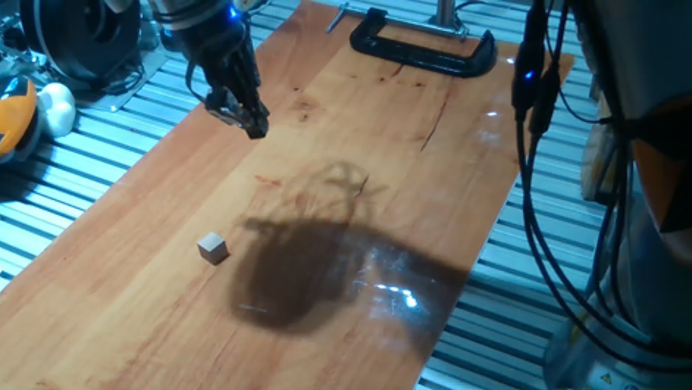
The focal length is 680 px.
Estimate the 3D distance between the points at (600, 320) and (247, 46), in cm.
51.4
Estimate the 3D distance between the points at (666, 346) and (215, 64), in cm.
55.1
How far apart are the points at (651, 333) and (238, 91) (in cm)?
52.0
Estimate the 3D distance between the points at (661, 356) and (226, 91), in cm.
54.5
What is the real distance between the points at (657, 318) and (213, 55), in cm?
53.3
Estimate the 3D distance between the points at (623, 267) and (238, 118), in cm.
45.4
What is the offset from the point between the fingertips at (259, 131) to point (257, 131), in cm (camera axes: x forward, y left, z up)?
-2.1, -0.1, -0.4
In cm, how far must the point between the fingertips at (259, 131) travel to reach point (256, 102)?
3.9
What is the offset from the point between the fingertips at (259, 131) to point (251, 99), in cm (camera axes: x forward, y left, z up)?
-2.8, 0.6, 3.4
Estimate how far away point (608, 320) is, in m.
0.692
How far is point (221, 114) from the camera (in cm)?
77.5
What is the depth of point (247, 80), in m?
0.806
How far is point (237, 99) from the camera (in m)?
0.797
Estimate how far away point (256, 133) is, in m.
0.835
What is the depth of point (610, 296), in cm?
69.1
